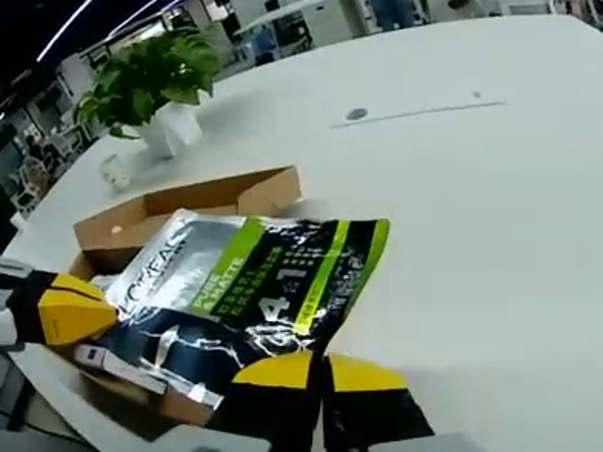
[INFO] more distant of pixel x=342, y=2 / pixel x=193, y=186: pixel x=342, y=2
[INFO] pixel x=368, y=149 camera range: 45.2 cm
[INFO] Euclidean distance pixel x=342, y=2 to pixel x=420, y=88: 282.2 cm
[INFO] dist pixel x=368, y=149 to pixel x=193, y=186: 26.4 cm
